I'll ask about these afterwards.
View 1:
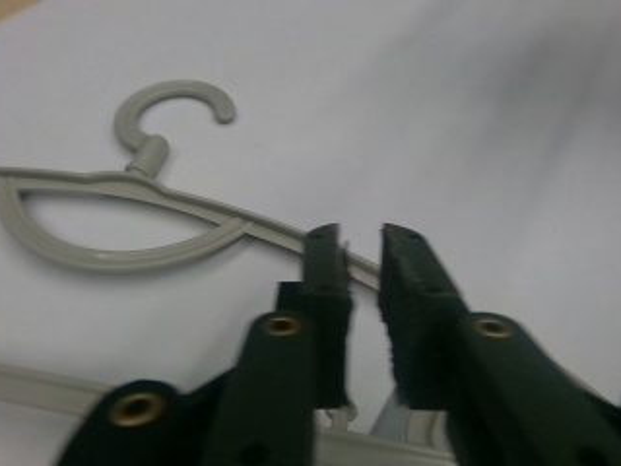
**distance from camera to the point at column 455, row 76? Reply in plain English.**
Estimated at 0.271m.

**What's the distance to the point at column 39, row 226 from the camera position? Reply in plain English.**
0.205m, roughly.

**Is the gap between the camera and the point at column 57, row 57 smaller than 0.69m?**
Yes.

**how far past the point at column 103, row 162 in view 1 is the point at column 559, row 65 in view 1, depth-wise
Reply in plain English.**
By about 0.047m.

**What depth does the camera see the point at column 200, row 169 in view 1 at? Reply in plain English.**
The depth is 0.226m.

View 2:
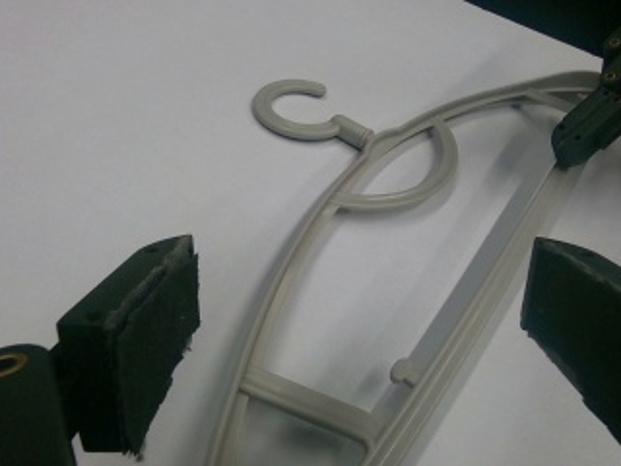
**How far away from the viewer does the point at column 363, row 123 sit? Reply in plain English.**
It's 0.288m away.

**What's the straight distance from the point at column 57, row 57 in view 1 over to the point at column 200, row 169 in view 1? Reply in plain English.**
Somewhere around 0.148m.

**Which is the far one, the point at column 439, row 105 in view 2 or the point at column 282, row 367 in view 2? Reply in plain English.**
Probably the point at column 439, row 105 in view 2.

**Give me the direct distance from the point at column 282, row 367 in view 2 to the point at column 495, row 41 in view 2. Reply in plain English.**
The distance is about 0.394m.

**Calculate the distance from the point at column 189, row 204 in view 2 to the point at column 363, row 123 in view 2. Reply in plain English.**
0.135m

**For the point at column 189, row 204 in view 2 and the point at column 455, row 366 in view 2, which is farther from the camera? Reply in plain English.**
My answer is the point at column 189, row 204 in view 2.

